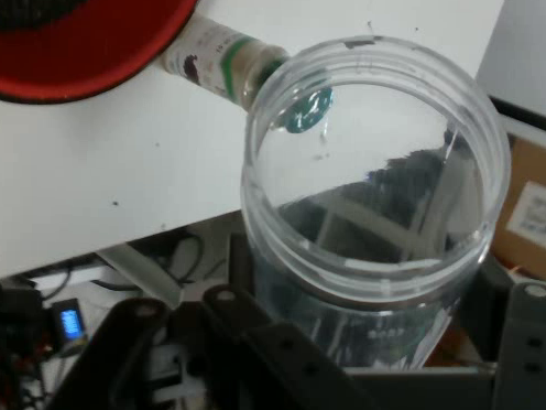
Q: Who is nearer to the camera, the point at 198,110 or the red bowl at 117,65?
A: It looks like the red bowl at 117,65 is nearer.
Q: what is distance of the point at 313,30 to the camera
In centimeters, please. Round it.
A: It's 48 cm away.
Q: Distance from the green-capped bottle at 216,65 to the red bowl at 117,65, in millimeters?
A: It comes to 70 mm.
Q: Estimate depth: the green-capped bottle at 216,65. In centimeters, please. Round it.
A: It's about 34 cm away.
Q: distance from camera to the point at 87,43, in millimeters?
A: That's 290 mm.
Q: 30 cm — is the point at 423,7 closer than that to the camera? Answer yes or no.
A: no
